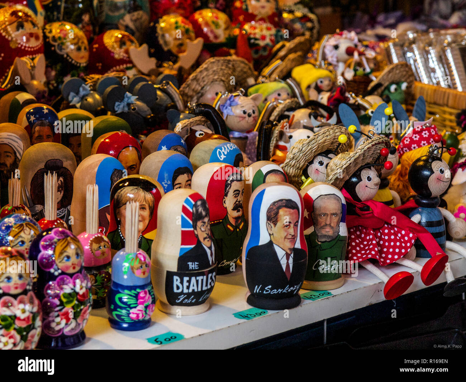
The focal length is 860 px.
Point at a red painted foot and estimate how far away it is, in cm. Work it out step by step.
Location: (433, 268)
Endpoints: (422, 282), (444, 254)
Apparent span = sqrt((444 - 422)^2 + (282 - 254)^2) = 36 px
True span ≈ 4.3 cm
Distance from the camera = focal length * true span / apparent span = 860 * 4.3 / 36 = 102.7 cm
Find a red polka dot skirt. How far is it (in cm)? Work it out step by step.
Location: (379, 243)
Endpoints: (347, 246), (415, 240)
Apparent span = sqrt((415 - 347)^2 + (246 - 240)^2) = 68 px
True span ≈ 8.4 cm
Distance from the camera = focal length * true span / apparent span = 860 * 8.4 / 68 = 106.2 cm
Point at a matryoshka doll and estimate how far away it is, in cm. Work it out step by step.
Location: (274, 247)
Endpoints: (272, 309), (277, 183)
Apparent span = sqrt((277 - 272)^2 + (309 - 183)^2) = 126 px
True span ≈ 13.7 cm
Distance from the camera = focal length * true span / apparent span = 860 * 13.7 / 126 = 93.5 cm
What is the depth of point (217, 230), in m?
1.006
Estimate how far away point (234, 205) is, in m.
1.008
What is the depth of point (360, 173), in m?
1.050
